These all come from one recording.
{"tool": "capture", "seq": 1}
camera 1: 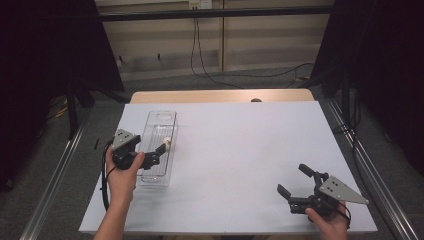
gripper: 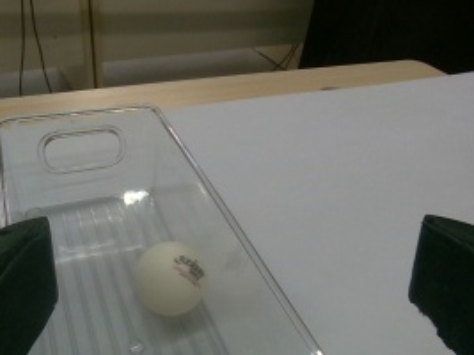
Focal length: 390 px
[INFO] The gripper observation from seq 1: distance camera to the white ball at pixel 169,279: 20 cm.
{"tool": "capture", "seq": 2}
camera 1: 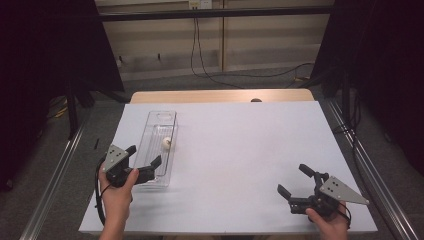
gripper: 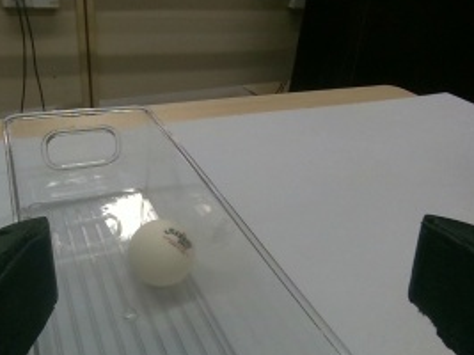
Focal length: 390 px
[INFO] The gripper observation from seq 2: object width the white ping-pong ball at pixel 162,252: 4 cm.
